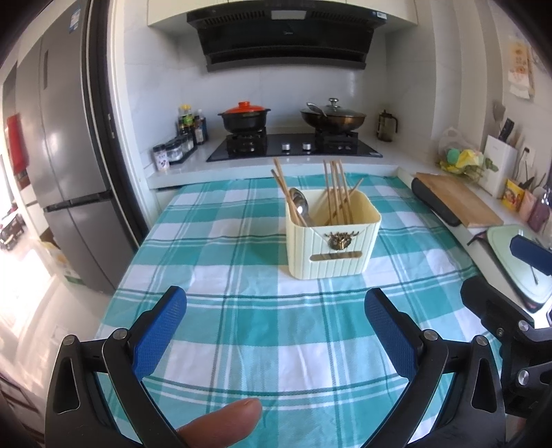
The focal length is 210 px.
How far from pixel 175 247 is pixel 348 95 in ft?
4.04

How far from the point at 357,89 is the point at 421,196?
85.1 cm

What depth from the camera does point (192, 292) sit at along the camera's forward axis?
37.6cm

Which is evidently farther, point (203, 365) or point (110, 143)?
point (110, 143)

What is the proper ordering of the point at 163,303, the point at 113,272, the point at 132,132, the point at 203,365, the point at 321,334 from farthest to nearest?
the point at 113,272 > the point at 132,132 > the point at 321,334 > the point at 203,365 > the point at 163,303

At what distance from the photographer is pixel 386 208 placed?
1.901 ft

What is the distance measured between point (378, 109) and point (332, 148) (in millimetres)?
589

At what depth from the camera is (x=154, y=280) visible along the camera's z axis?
398 mm

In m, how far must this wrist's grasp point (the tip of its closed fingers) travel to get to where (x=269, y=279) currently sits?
0.28

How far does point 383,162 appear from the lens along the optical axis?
0.75 m

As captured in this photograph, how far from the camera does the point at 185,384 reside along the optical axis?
0.759 feet

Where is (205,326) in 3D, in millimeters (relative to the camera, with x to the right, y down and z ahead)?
(-116, 166, 318)

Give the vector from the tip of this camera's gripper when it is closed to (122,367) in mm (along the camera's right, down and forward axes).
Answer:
(-53, 14, -83)

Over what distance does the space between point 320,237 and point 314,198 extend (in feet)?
0.40

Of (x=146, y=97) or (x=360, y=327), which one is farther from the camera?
(x=146, y=97)

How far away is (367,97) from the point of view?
1.04 m

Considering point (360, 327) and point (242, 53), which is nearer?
point (360, 327)

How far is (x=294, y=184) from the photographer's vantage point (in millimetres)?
714

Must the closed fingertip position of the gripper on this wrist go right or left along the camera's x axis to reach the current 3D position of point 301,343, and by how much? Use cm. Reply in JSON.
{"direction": "right", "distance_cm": 4.2}

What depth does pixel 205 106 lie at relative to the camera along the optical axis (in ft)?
3.52

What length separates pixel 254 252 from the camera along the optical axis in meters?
0.46

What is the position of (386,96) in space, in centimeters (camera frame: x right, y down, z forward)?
(70.2, -82.3, 100.9)

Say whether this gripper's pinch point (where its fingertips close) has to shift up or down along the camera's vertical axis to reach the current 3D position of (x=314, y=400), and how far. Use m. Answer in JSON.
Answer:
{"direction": "down", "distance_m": 0.197}

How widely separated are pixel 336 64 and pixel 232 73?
0.59m

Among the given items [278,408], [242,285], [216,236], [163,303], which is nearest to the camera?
[163,303]

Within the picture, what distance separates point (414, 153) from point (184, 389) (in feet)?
4.08

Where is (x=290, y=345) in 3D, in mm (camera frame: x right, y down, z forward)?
(24, 178, 289)
